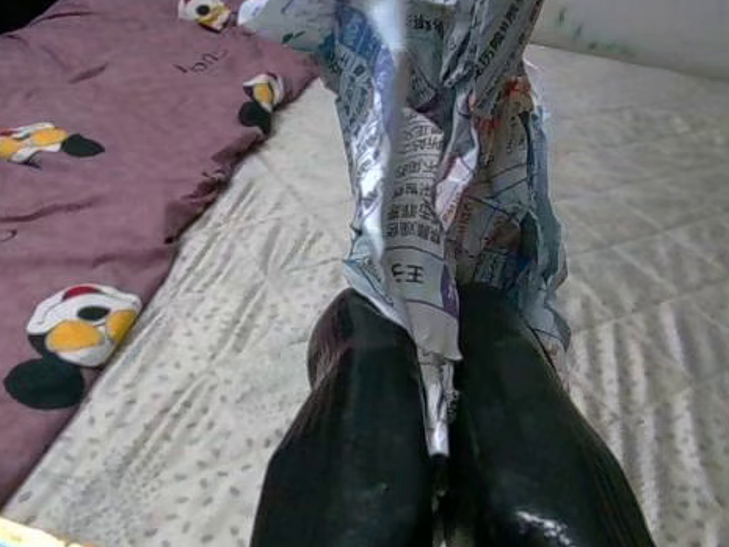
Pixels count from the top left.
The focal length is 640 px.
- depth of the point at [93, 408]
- ~0.496 metres
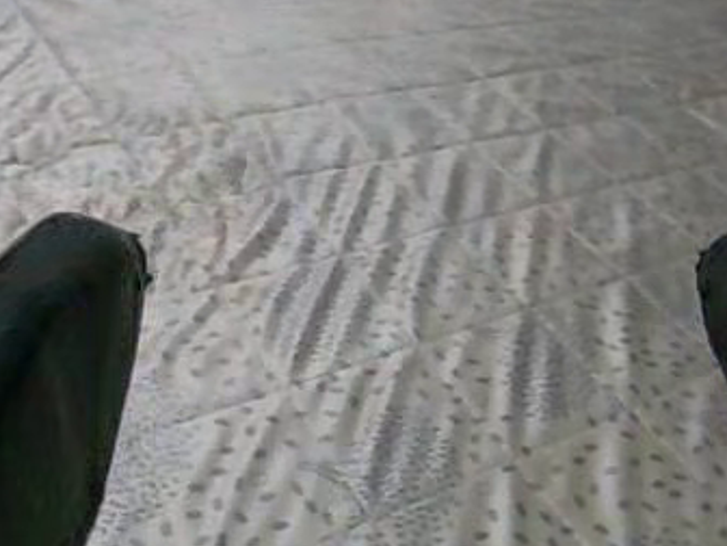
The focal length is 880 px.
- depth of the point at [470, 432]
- ~0.537 metres
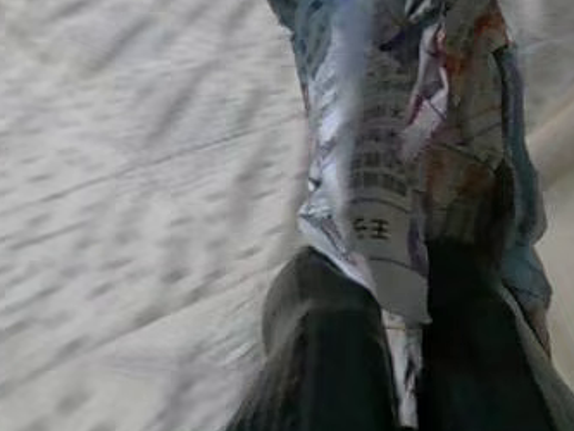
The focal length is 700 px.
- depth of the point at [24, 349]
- ~0.254 metres
